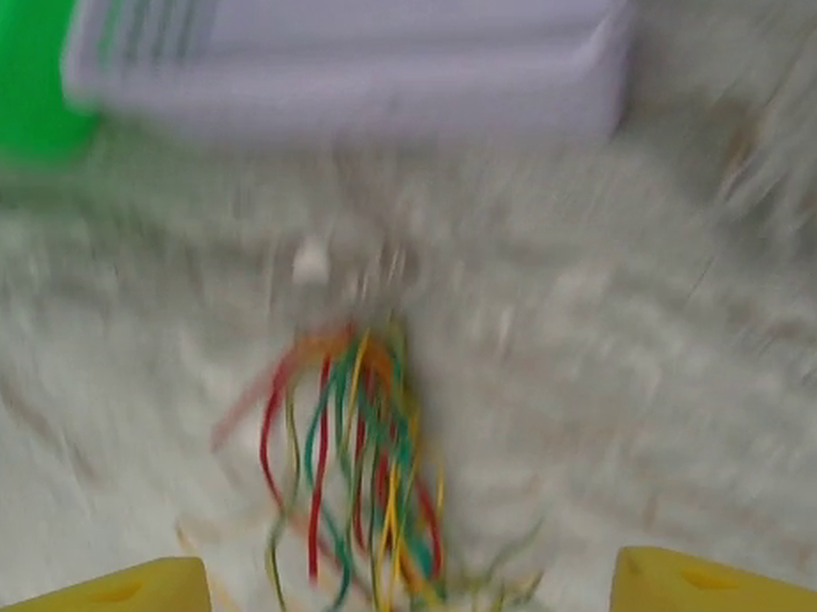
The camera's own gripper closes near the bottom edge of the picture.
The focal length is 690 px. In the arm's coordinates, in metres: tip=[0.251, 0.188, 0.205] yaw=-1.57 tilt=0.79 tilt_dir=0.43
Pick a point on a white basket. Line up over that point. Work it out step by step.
White basket: at (237, 18)
Spot straight below the gripper: (604, 531)
Offset right in the picture ≈ -0.176 m
Offset up in the picture ≈ 0.284 m
Picture right, in the arm's axes = (cos(yaw), sin(yaw)) = (cos(-1.57), sin(-1.57)) = (0.001, -1.000)
Picture up, in the arm's axes = (-sin(yaw), cos(yaw)) = (1.000, 0.001)
Move = offset right × picture right + offset up × picture up = -0.176 × (0.001, -1.000) + 0.284 × (1.000, 0.001) = (0.284, 0.176) m
New position = tip + move = (0.251, 0.188) + (0.284, 0.176) = (0.535, 0.364) m
Distance to move = √(0.284² + 0.176²) = 0.334 m
Lined up to begin with (within 0.02 m)? 0.334 ≥ 0.02, so no
